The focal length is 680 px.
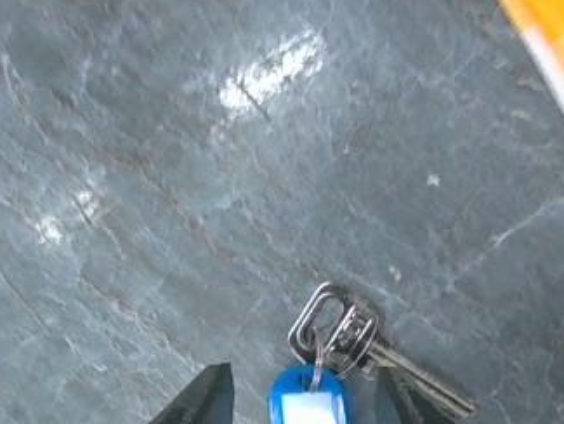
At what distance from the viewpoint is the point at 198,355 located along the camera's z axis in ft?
0.620

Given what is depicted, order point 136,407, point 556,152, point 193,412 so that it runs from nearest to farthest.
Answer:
1. point 193,412
2. point 556,152
3. point 136,407

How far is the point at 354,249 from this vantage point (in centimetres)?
18.0

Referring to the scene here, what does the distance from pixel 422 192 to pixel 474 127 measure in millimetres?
21

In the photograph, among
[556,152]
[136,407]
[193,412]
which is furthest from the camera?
[136,407]

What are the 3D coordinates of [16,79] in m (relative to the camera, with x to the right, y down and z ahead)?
(-0.074, -0.036, 0.197)

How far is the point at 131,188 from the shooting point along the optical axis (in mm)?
192

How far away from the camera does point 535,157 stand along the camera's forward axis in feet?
0.564

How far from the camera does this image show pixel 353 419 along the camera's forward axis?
0.595ft

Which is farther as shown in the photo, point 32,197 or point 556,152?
point 32,197

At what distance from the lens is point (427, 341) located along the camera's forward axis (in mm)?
177

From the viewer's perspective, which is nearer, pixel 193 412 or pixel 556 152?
pixel 193 412

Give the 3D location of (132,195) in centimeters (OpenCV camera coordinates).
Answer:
(-4.1, -0.4, 19.1)

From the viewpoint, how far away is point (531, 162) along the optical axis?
172 millimetres

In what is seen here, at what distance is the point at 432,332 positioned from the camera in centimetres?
17.7

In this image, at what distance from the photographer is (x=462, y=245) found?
6.89 inches

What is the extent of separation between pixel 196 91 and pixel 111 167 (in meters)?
0.032

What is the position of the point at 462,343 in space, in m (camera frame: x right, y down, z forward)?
(0.048, 0.035, 0.175)

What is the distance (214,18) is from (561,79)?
0.294 feet

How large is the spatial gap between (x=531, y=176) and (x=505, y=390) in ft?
0.184

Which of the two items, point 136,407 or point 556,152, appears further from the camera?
point 136,407
